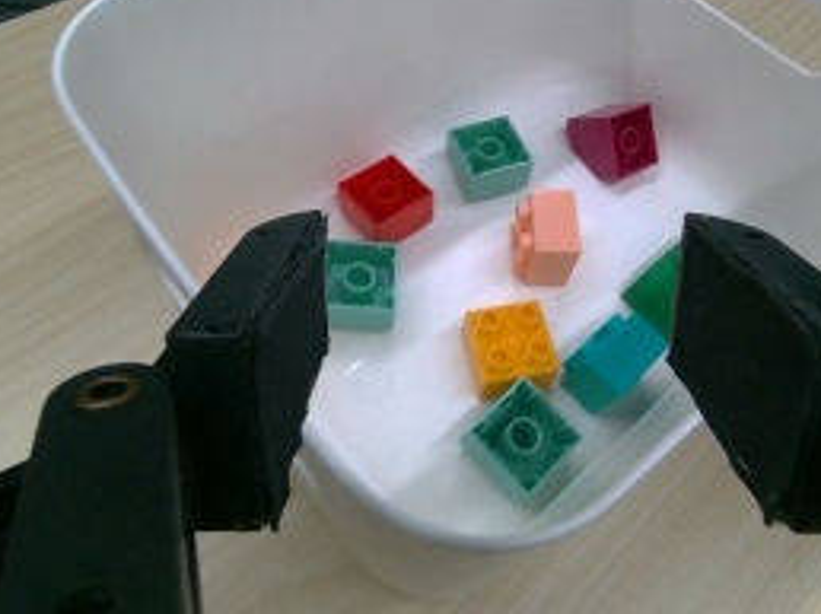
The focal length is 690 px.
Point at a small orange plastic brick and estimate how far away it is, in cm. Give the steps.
Pixel: (507, 341)
Endpoints: (469, 358), (549, 339)
Apparent size = sqrt((549 - 469)**2 + (358 - 339)**2) = 82 px
True size ~ 3.3 cm
Depth = focal length * true size / apparent size = 690 * 3.3 / 82 = 27.8 cm
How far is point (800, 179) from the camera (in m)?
0.307
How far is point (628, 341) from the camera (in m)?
0.268
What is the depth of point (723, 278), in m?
0.089
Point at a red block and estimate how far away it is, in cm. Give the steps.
Pixel: (383, 192)
Endpoints: (352, 221), (422, 182)
Apparent size = sqrt((422 - 352)**2 + (221 - 182)**2) = 80 px
True size ~ 3.6 cm
Depth = focal length * true size / apparent size = 690 * 3.6 / 80 = 31.1 cm
